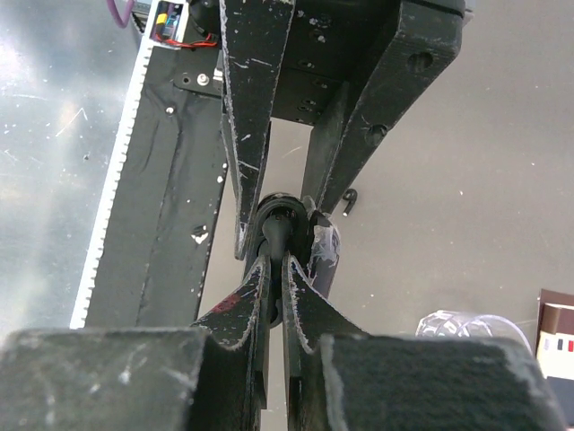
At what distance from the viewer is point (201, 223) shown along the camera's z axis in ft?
1.309

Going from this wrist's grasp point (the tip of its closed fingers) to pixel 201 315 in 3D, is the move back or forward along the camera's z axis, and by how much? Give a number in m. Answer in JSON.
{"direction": "forward", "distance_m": 0.240}

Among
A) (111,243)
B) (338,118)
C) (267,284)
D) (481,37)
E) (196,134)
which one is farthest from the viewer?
(481,37)

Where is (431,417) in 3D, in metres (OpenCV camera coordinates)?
(0.012, 0.017, 0.030)

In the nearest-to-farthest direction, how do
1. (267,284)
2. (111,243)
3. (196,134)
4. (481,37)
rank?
(267,284) → (111,243) → (196,134) → (481,37)

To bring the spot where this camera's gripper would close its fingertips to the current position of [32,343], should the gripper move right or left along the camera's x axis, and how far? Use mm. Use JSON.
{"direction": "left", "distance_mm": 21}

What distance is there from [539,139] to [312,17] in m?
0.464

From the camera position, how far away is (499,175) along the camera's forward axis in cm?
43.9

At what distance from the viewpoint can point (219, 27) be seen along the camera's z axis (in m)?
0.399

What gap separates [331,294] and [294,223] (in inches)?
10.59

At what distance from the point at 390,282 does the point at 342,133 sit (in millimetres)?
312

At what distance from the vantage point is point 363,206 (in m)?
0.419

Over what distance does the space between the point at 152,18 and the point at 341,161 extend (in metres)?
0.396

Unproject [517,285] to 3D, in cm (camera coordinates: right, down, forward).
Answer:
(28.1, 8.3, 42.5)

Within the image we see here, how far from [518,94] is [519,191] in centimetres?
12.9

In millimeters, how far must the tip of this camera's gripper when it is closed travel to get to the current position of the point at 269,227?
17

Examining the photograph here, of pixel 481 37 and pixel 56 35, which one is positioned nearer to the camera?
pixel 56 35

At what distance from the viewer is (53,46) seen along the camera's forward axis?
15.83 inches

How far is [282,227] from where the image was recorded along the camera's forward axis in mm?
150

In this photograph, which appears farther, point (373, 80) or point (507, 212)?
point (507, 212)

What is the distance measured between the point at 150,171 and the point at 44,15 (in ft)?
0.735

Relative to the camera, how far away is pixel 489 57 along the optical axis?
17.98 inches

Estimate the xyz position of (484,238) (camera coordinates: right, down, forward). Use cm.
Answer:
(24.3, 2.5, 42.8)

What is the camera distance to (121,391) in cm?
3.0

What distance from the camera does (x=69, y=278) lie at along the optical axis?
37.8 cm

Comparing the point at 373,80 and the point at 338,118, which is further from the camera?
the point at 338,118

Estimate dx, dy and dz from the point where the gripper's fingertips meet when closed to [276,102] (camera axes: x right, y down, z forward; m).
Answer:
(-0.001, -0.077, 0.024)
